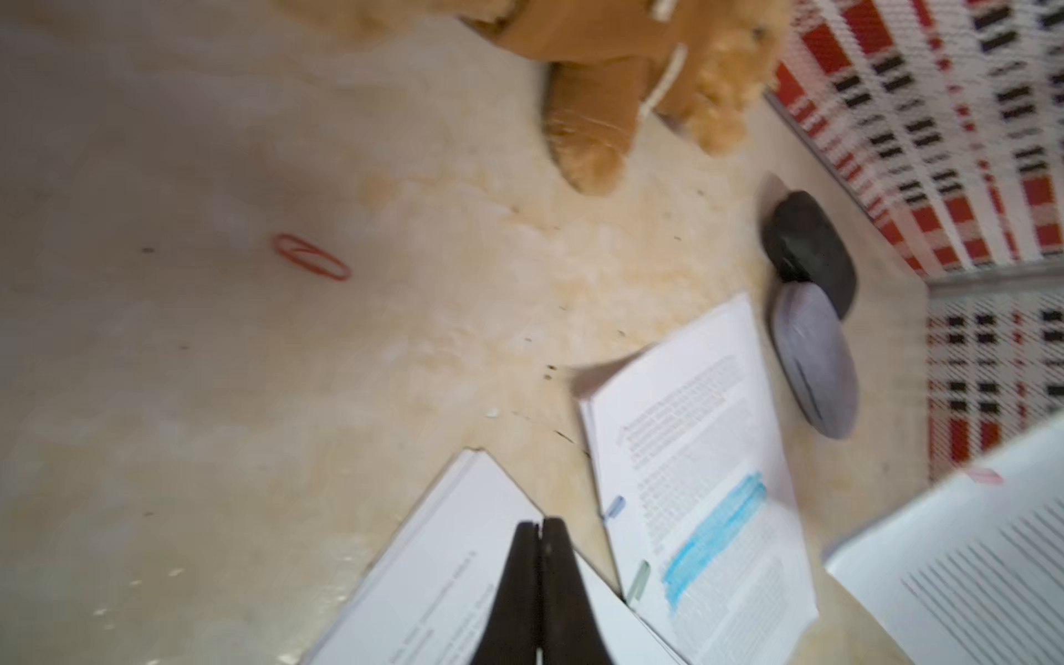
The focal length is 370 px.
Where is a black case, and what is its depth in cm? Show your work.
Location: (807, 252)
Opposite edges: (781, 277), (841, 241)
Apparent size = √((841 − 781)² + (277 − 241)²) = 70 px
True size ≈ 6.9 cm
Depth = focal length × true size / apparent size = 370 × 6.9 / 70 = 36.5 cm
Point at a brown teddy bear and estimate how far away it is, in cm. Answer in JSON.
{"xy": [681, 59], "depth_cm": 20.2}
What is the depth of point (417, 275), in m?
0.174
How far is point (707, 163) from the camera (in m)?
0.309
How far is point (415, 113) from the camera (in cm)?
17.8
